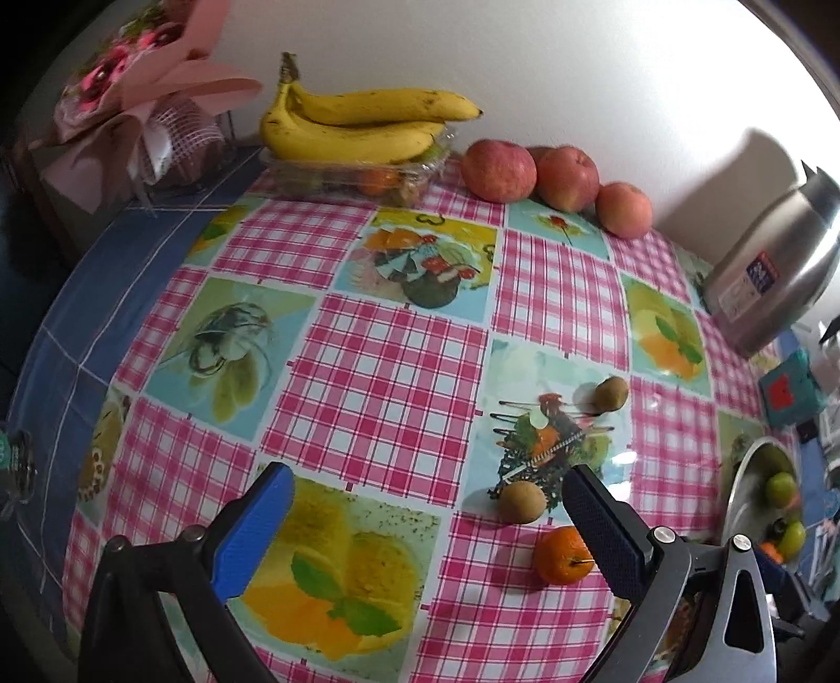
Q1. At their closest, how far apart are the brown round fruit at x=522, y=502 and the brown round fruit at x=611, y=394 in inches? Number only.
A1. 3.3

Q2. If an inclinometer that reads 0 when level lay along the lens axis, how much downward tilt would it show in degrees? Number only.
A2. 59

